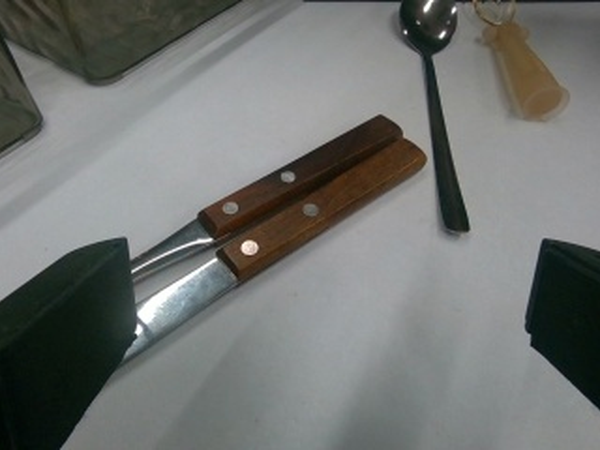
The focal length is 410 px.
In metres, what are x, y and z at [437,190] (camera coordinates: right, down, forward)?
(0.059, -0.015, 0.176)

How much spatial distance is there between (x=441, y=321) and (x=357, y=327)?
2.9 centimetres

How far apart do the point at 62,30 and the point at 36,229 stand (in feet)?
0.315

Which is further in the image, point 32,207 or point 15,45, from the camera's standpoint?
point 15,45

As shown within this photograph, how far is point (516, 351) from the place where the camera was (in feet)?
0.442

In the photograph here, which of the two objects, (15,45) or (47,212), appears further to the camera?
(15,45)

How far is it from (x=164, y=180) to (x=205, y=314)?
2.48 inches

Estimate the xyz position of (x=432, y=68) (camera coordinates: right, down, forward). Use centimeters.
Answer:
(7.4, -8.8, 23.0)

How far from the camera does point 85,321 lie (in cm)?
6.5

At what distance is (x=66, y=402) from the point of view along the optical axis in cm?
6.0

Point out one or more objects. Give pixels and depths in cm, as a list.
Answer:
- wood-handled knife (321,201): 15.4 cm

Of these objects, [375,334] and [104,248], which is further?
[375,334]

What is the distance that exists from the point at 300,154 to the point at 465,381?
11.0 centimetres

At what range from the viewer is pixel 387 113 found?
0.205 metres

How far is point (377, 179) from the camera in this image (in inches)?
6.45

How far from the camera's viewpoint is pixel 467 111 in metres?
0.211

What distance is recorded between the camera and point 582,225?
0.170 metres

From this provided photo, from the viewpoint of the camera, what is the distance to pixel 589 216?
0.571ft
